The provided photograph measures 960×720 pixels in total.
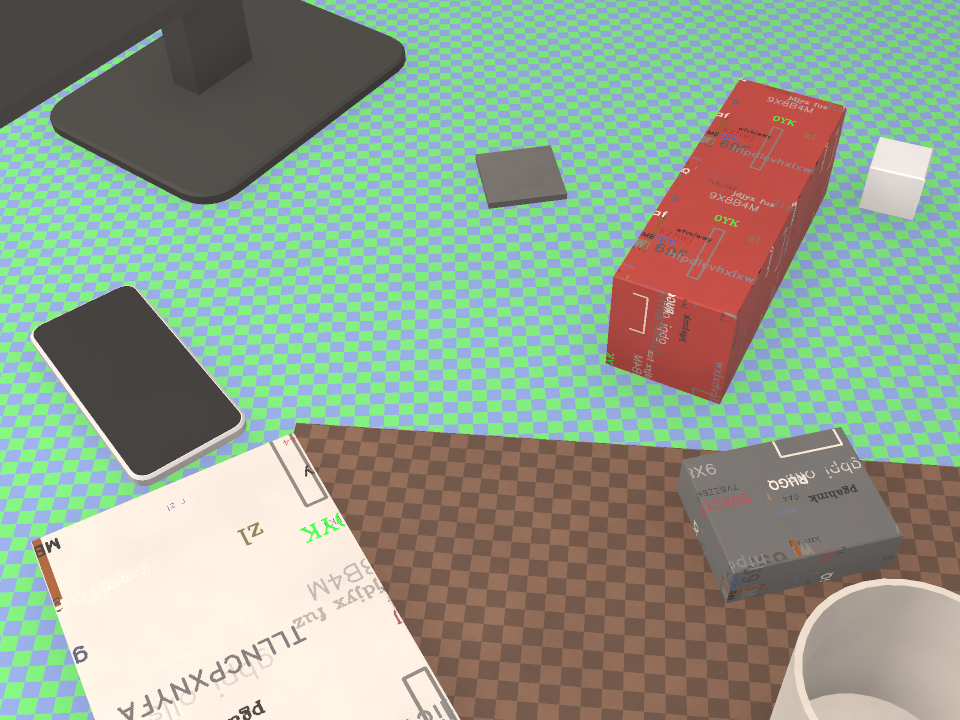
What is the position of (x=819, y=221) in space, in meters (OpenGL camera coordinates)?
(0.216, 0.088, -0.775)

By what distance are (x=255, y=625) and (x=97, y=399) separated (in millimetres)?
181

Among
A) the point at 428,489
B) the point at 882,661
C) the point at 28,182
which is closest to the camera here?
the point at 882,661

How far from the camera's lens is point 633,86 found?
2.878 feet

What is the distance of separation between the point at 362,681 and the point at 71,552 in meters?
0.163

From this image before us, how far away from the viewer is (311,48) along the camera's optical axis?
0.899 meters

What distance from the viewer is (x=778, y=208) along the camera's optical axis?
26.68 inches

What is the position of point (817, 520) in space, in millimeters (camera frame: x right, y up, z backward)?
(162, -77, -584)

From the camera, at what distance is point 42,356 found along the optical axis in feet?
2.289

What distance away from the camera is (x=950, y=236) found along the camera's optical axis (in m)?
0.763

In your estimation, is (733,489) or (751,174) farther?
(751,174)

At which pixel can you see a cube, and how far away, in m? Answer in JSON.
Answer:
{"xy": [896, 178], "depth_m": 0.756}

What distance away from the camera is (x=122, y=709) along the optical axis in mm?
539

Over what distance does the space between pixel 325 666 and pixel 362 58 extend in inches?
19.43

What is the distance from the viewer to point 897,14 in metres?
0.935

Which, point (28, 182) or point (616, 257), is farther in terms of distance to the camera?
point (28, 182)

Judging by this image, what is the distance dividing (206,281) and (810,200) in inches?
14.56

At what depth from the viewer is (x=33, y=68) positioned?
72.2 centimetres
